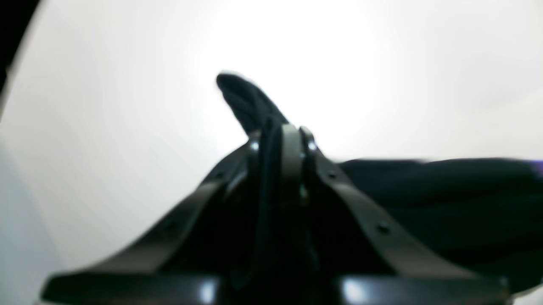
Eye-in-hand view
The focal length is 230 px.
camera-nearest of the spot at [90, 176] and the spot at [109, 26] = spot at [90, 176]
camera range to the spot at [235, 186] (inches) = 3.3
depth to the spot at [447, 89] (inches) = 11.8
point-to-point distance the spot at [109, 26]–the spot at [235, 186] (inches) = 13.3
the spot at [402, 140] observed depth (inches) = 10.6
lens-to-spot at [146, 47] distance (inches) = 11.3
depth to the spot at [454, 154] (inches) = 10.6
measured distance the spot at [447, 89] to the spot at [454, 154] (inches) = 3.6
